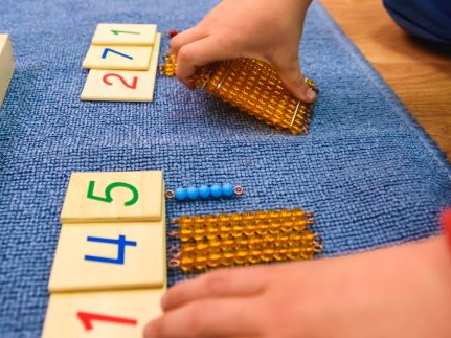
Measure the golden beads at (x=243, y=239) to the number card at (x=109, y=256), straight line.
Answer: Roughly 72 mm
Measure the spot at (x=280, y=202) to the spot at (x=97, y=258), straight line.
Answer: Roughly 111 mm
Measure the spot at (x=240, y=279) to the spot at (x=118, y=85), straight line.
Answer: Roughly 219 mm
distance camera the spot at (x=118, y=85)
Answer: Roughly 436 mm
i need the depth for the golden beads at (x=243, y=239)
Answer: Roughly 322 mm
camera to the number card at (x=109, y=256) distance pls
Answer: Roughly 303 mm
